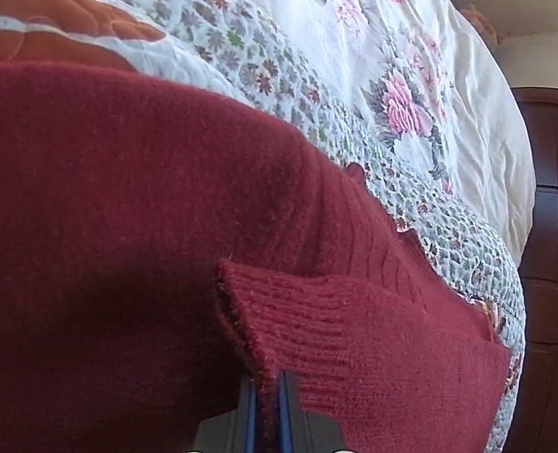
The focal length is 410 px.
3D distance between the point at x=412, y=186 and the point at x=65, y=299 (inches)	18
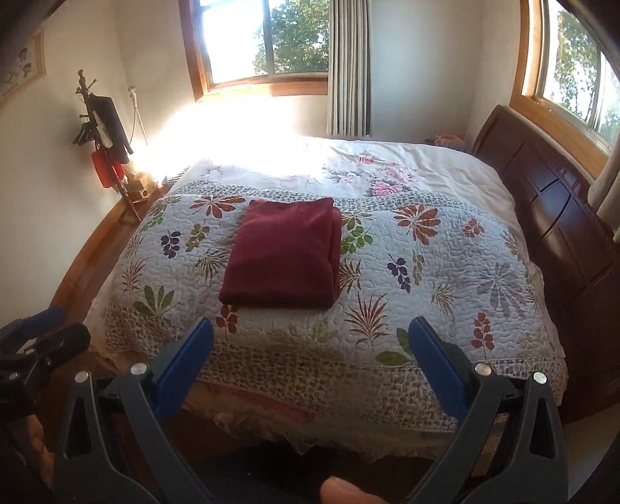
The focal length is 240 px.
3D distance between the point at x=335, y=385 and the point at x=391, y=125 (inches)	83
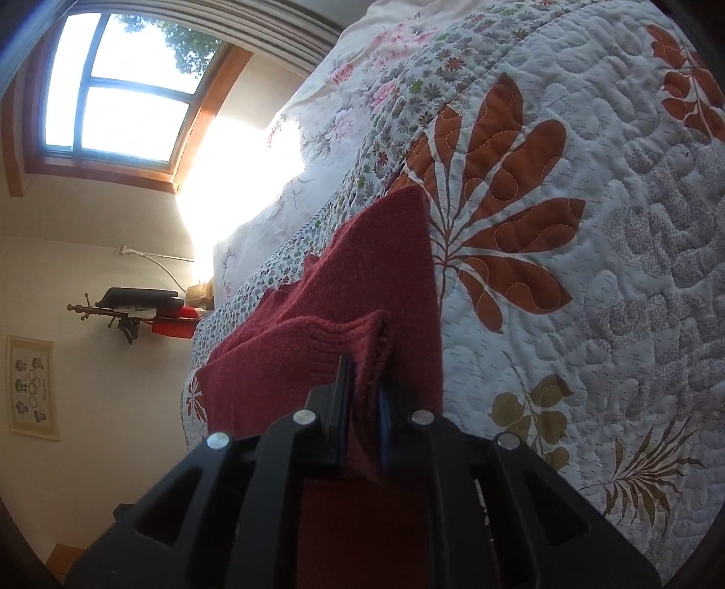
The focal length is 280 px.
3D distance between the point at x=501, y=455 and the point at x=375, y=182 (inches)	9
